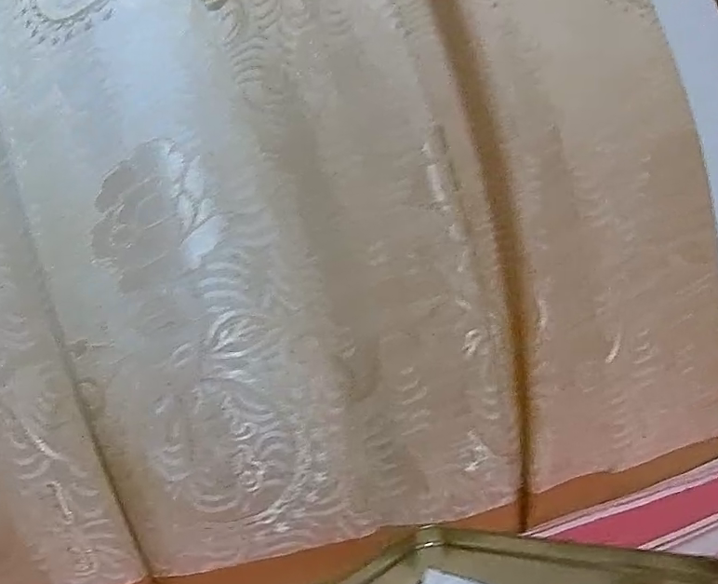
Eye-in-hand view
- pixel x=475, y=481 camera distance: 38.2 cm
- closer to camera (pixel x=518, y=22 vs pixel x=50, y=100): Pixel x=50, y=100
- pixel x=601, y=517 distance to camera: 39.0 cm
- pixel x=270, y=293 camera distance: 33.5 cm
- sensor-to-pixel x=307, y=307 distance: 34.7 cm
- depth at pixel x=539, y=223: 37.4 cm
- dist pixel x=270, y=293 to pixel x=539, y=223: 18.5 cm
